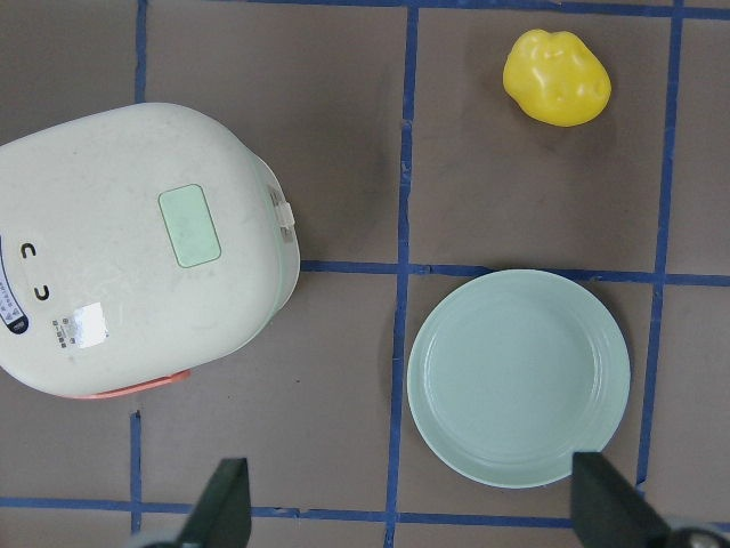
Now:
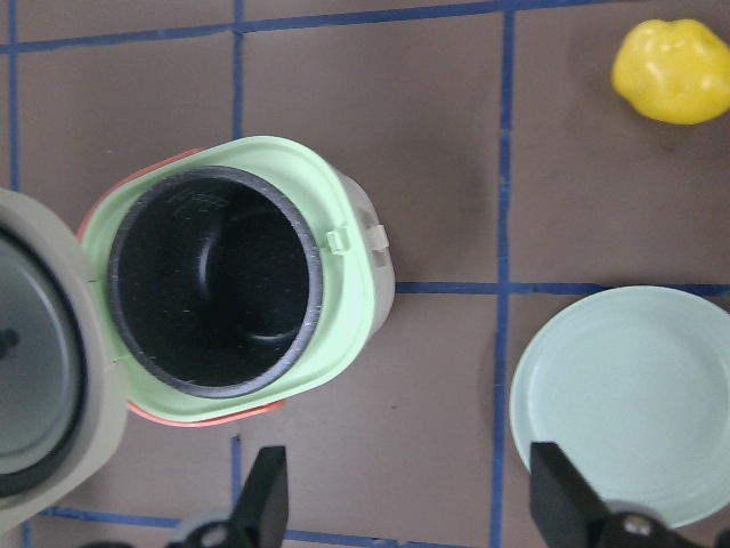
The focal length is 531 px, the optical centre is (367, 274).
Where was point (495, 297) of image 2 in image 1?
[395, 277]
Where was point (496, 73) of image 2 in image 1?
[401, 65]
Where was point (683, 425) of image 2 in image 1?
[554, 392]
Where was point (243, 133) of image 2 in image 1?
[146, 100]
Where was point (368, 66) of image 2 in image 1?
[279, 47]
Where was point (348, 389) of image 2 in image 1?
[252, 365]
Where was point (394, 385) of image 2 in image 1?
[297, 360]
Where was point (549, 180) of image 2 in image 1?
[446, 169]
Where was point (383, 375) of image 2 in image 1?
[287, 350]
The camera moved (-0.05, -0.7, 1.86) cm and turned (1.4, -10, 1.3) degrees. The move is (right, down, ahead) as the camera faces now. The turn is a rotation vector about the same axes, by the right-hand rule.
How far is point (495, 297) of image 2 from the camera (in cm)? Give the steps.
Match in image 1: (395, 277)
Lens distortion: small
With the camera's turn undone = (395, 277) rotated by (-1.4, 10, -1.3) degrees = (490, 289)
Shift in y = 289 - 297 = -8 px, too small to triangulate
Depth ≈ 46.6 cm
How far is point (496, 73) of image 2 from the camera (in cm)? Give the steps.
Match in image 1: (401, 65)
Lens distortion: small
With the camera's turn undone = (401, 65) rotated by (-1.4, 10, -1.3) degrees = (491, 73)
Shift in x = 491 - 496 = -5 px, too small to triangulate
Depth ≈ 45.5 cm
